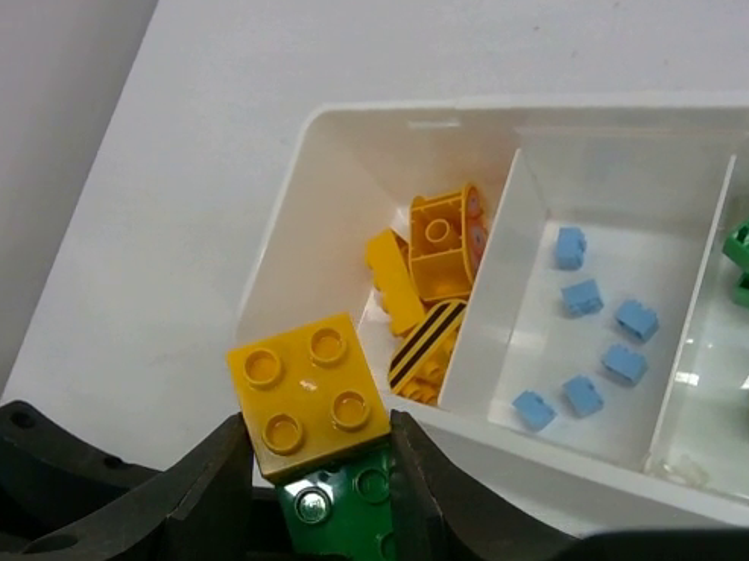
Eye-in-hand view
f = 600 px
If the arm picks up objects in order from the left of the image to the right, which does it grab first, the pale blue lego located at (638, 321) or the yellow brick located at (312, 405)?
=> The yellow brick
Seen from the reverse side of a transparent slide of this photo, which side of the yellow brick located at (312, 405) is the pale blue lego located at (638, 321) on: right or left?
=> Left
